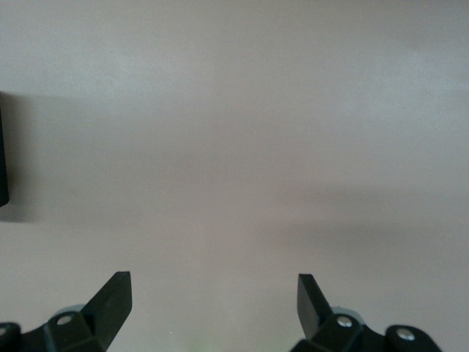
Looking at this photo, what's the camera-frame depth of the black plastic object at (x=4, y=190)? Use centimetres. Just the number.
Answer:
55.6
